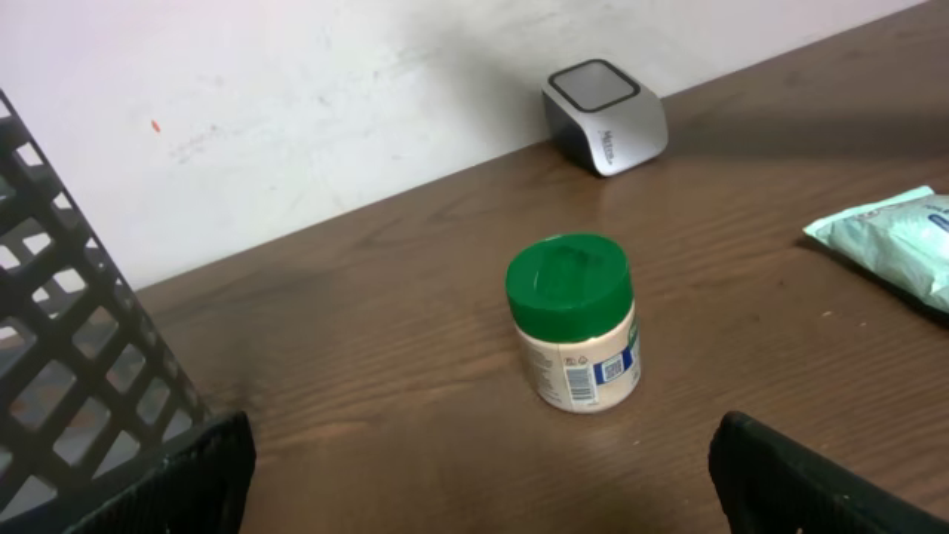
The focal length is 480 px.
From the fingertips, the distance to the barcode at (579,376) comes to 173 millimetres.
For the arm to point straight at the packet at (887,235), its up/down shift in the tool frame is 33 millimetres down.
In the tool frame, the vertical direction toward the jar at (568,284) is down.
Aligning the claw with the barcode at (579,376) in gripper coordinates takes 54 millimetres right and 93 millimetres down.
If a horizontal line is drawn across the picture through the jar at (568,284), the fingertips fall below it.
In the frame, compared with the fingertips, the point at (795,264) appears higher.
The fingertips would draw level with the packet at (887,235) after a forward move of 188 millimetres.
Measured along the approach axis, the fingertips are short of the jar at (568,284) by 147 millimetres.
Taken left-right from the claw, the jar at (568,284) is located 47 millimetres right.
